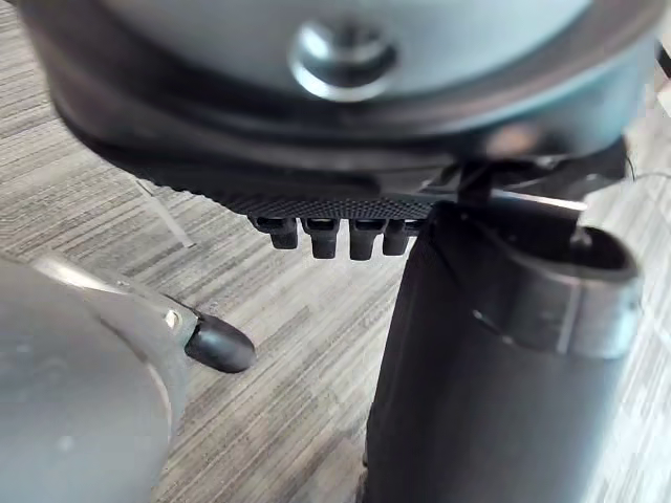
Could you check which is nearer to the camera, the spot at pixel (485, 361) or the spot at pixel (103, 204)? The spot at pixel (485, 361)
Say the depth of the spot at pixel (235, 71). Around 4.6 cm
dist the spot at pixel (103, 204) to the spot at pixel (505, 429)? Around 63.8 cm
